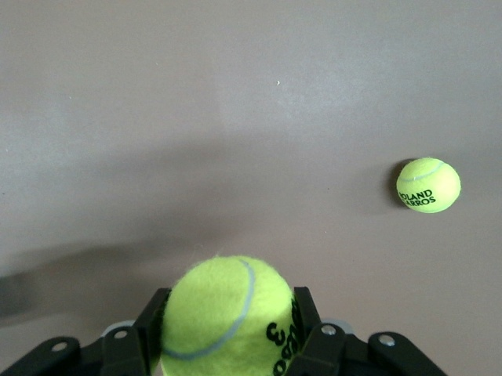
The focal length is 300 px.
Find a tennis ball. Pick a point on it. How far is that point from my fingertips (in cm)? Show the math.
Where the fingertips would meet: pixel (232, 299), depth ≈ 16.4 cm
Tennis ball: pixel (427, 184), depth ≈ 34.9 cm
Forward = object depth - fingertip depth = 34.9 - 16.4 = 18.5 cm
Right of the fingertips ≈ 21.3 cm
Down from the fingertips ≈ -6.5 cm
Distance = √(forward² + right² + down²) = √(18.5² + 21.3² + (-6.5)²) = 29.0 cm
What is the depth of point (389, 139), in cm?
39.4
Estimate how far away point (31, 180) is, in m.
0.402
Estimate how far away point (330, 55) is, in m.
0.371
